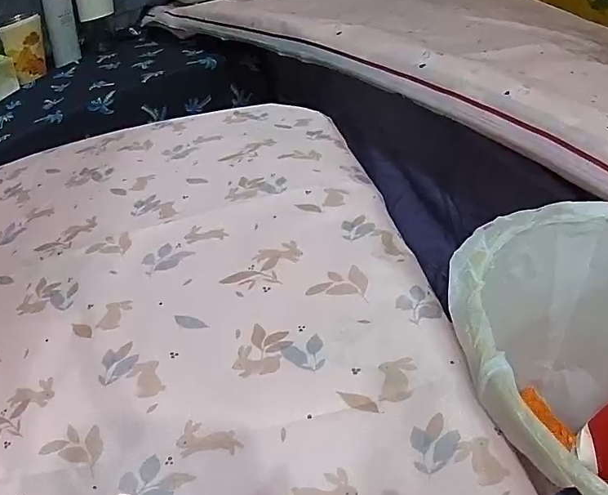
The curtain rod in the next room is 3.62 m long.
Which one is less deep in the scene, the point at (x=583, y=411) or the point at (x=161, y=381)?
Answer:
the point at (x=161, y=381)
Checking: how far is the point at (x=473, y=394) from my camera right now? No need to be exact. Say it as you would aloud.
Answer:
twenty-one centimetres
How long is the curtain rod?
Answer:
3.62 m
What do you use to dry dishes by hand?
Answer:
a tea towel
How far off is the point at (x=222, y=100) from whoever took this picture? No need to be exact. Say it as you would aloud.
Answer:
eighty-five centimetres
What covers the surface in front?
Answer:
pale pink sheet with rabbits and leaves
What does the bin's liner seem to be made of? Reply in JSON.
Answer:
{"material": "plastic"}
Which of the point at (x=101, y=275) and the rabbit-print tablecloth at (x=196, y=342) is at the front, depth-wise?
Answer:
the rabbit-print tablecloth at (x=196, y=342)
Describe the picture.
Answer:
A pale pink rabbit-and-leaf print covers a surface beside a white-lined bin with orange and red items in it, with a dark patterned cloth and another pink surface behind.
